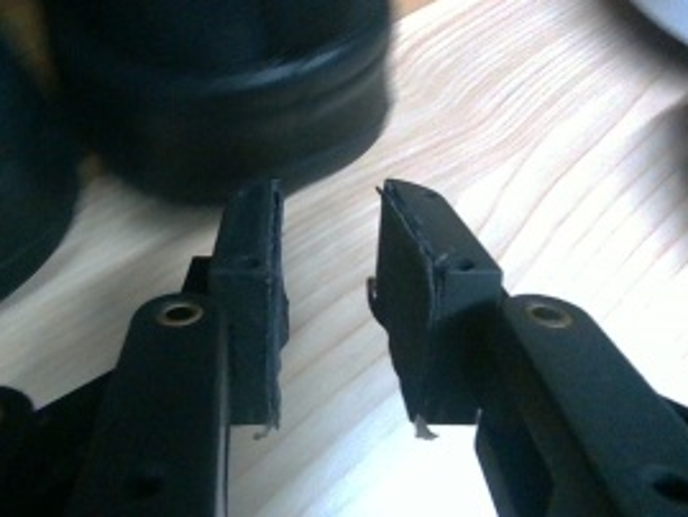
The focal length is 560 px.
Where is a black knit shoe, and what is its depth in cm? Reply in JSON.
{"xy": [216, 1], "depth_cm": 10.5}
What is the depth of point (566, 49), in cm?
19.8
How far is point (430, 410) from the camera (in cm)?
8.0
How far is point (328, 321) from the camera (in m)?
0.14
